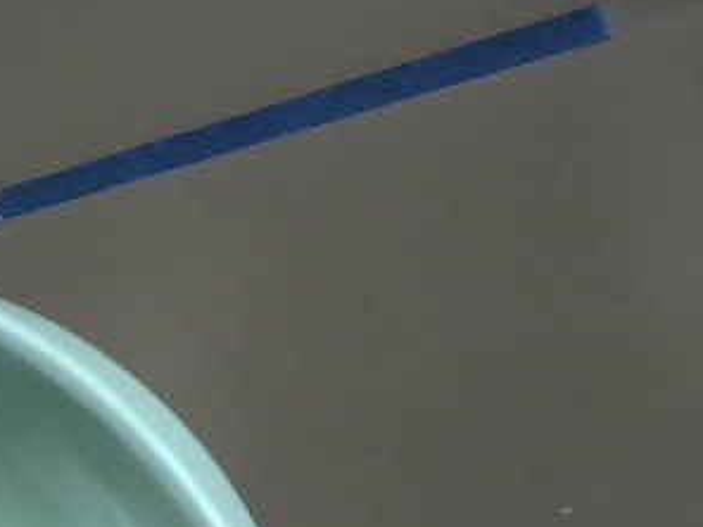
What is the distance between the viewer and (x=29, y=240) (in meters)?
0.332

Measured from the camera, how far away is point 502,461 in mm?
320

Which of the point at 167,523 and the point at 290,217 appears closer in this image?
the point at 167,523

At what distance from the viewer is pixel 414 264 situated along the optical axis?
314 mm

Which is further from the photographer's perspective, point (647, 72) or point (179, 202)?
point (179, 202)

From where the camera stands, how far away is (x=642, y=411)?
311 millimetres

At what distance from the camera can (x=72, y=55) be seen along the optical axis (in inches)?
12.63

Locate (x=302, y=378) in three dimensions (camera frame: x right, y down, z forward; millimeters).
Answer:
(-14, 33, 325)

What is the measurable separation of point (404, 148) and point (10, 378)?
0.498 feet

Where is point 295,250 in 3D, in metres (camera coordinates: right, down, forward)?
(-0.016, -0.004, 0.319)

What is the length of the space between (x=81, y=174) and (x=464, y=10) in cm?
12.3

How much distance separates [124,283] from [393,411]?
87 mm

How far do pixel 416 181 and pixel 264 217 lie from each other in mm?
45

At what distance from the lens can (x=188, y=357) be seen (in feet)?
1.082

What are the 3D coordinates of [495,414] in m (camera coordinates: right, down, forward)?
(0.039, 0.041, 0.318)

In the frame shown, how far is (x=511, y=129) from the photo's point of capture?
0.998 feet

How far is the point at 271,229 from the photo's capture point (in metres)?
0.319

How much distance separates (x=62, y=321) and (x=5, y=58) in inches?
3.28

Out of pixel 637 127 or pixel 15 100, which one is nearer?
pixel 637 127

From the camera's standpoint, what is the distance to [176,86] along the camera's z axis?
1.040 ft

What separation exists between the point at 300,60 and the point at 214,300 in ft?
0.247

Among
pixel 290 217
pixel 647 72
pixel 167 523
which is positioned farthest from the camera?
pixel 290 217

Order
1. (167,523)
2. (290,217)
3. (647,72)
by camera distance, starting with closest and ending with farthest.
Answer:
1. (167,523)
2. (647,72)
3. (290,217)
